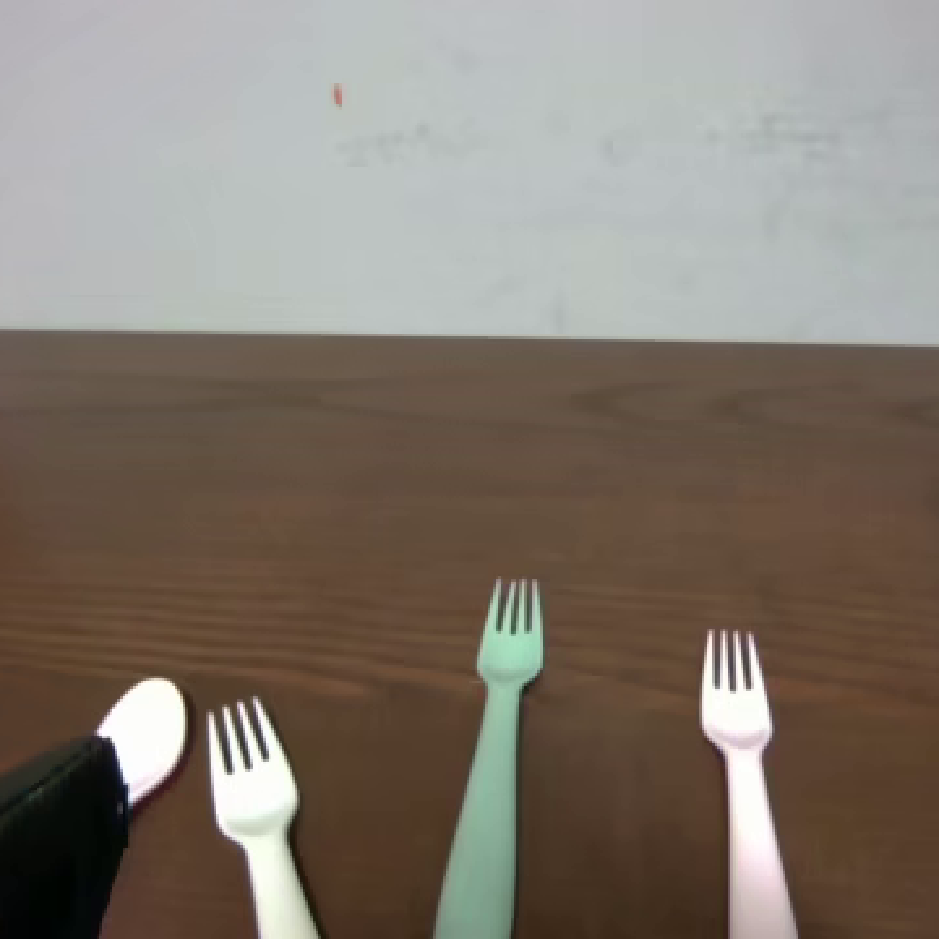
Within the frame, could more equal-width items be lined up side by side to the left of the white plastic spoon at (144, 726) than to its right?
No.
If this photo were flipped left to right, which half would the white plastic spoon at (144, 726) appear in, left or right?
Right.
